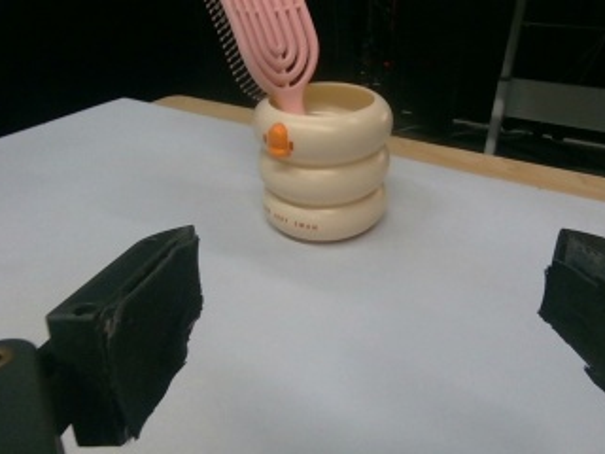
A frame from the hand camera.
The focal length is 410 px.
### In this picture, how far from the camera is the cup at [324, 173]? I need it in inches.
roughly 11.1 inches

### Estimate the distance between the camera and the point at [354, 169]. I need it in inches.
roughly 11.3 inches

### Given the point at [490, 396] and the point at [129, 142], return the one closer to the camera.
the point at [490, 396]

### Which has the larger depth value, the point at [458, 70] or the point at [377, 55]?
the point at [377, 55]

### The point at [293, 311] is how far from the camera? I need it in inches.
roughly 10.2 inches

### Report the point-to-point distance between the cup at [324, 173] and the point at [129, 142]. I need it in inches.
roughly 12.5 inches

### The point at [354, 169] from the point at [466, 210], distance? I need it in inches.
roughly 4.8 inches

### In this picture, how far from the camera is the point at [466, 210]? I need it in inches.
roughly 13.5 inches

